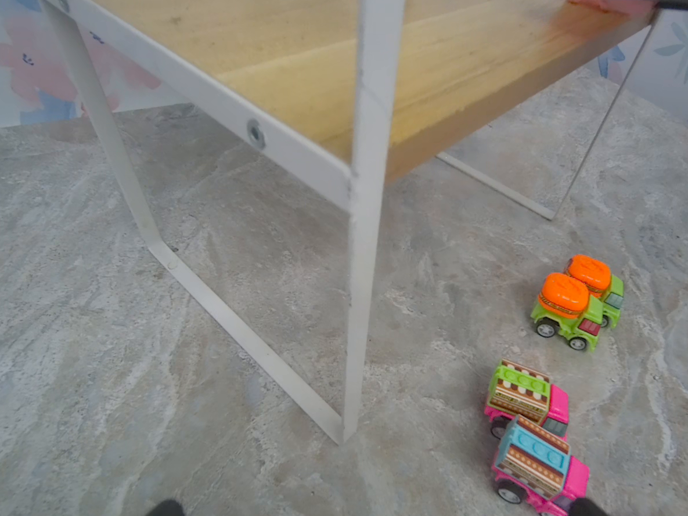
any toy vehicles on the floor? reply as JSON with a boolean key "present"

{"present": true}

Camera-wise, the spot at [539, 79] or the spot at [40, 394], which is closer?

spot at [539, 79]

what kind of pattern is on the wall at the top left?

It has a floral print in pink and blue on a pale background.

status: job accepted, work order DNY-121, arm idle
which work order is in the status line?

DNY-121

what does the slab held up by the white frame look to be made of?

light-coloured wood

